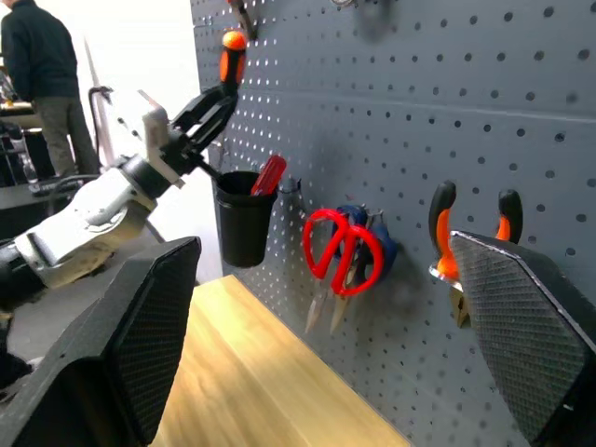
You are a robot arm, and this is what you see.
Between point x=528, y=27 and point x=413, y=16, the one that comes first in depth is point x=528, y=27.
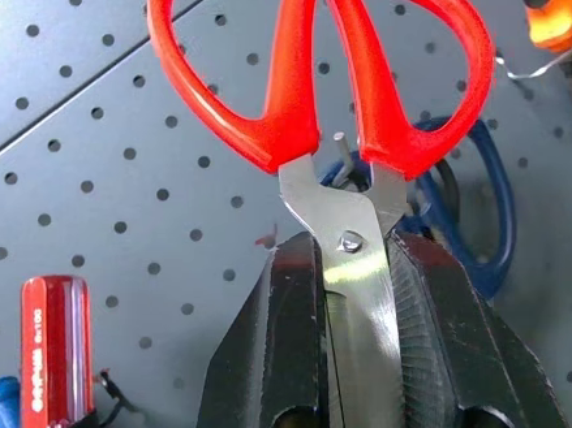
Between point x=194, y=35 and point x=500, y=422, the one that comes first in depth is point x=500, y=422.
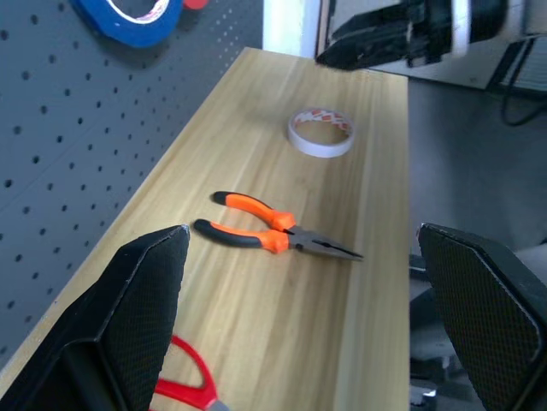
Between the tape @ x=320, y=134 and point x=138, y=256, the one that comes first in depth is point x=138, y=256.
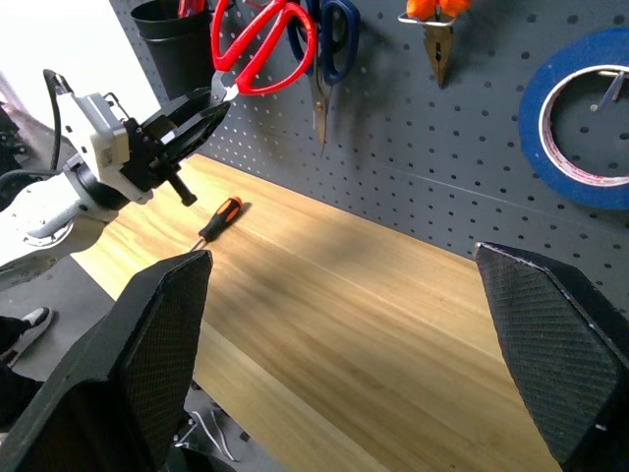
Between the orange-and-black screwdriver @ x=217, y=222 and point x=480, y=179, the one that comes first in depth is point x=480, y=179.
